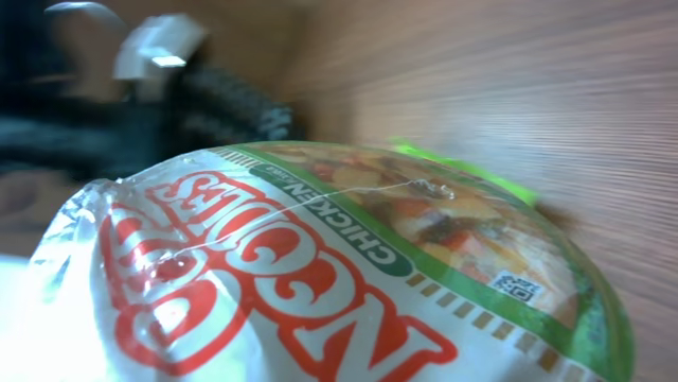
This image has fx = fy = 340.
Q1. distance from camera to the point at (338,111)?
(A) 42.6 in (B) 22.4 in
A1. (B)

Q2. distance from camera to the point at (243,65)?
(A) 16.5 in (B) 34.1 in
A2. (B)

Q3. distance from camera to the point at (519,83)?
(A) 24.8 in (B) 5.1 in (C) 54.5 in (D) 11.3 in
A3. (D)

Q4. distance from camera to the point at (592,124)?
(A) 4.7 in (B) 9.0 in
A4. (B)

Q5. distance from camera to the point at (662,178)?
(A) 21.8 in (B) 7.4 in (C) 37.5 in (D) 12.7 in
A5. (B)

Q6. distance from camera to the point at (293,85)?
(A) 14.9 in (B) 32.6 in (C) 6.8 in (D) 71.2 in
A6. (B)

